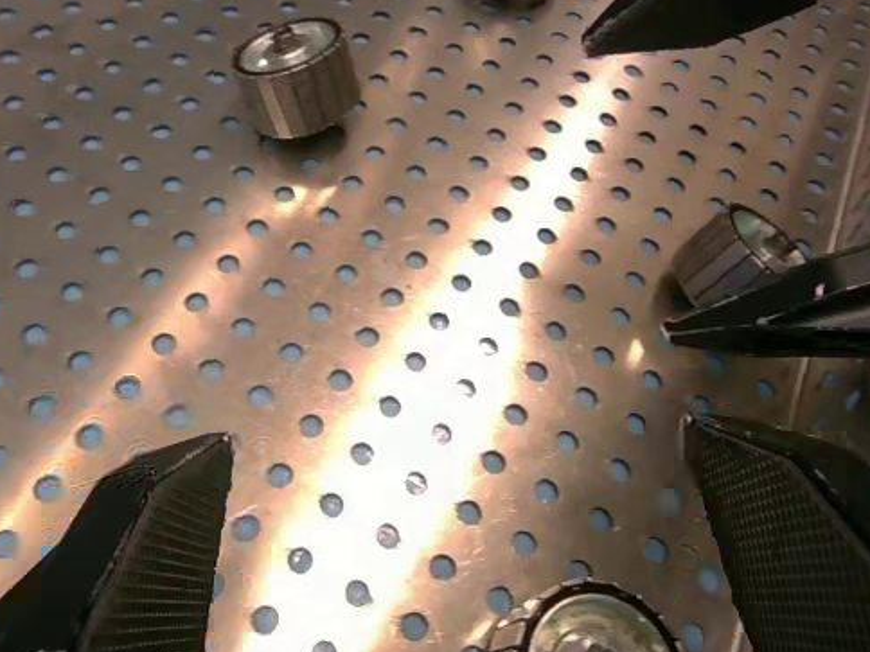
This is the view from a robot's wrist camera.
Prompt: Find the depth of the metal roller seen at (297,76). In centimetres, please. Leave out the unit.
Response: 24.7

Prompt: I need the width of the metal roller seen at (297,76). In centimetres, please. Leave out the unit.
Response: 4.0

